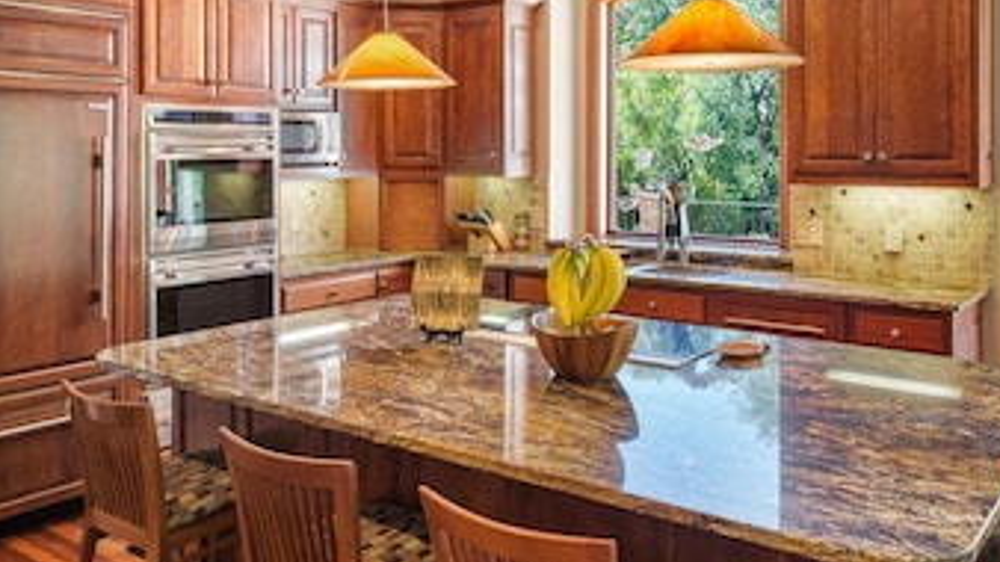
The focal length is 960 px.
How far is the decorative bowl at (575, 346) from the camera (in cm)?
243.2
